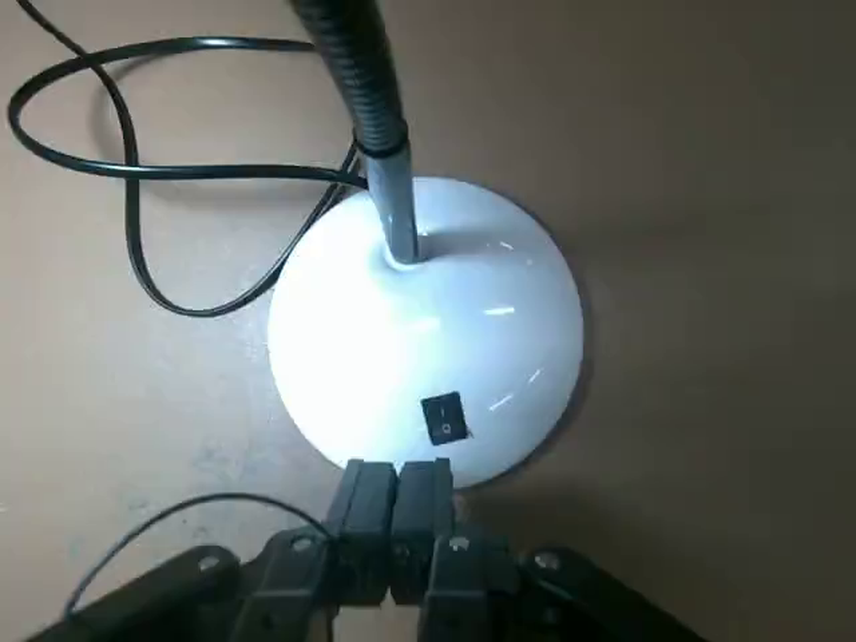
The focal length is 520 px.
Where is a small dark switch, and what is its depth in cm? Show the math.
Location: (444, 419)
Opposite edges: (439, 394), (450, 441)
Size in pixels = sqrt((450 - 439)^2 + (441 - 394)^2) = 48 px
Physical size ≈ 2.0 cm
Depth = focal length * physical size / size in pixels = 520 * 2.0 / 48 = 21.7 cm
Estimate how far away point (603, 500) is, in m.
0.229
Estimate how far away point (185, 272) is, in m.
0.241
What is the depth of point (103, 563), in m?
0.230
